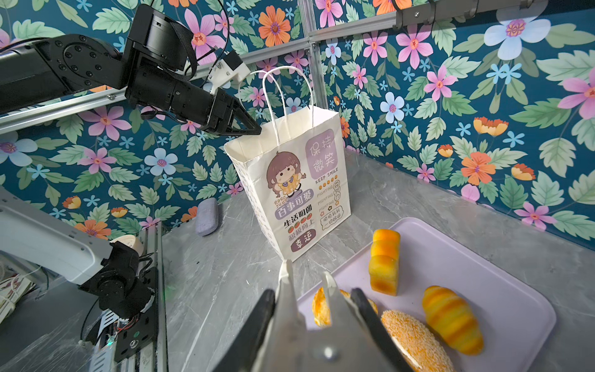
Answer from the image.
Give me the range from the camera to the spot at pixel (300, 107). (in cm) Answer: 86.9 cm
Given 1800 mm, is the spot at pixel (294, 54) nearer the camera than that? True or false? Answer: true
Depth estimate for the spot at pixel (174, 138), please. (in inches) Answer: 26.0 in
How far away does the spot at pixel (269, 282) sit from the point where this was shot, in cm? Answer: 46.4 cm
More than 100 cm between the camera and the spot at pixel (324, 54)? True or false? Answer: false
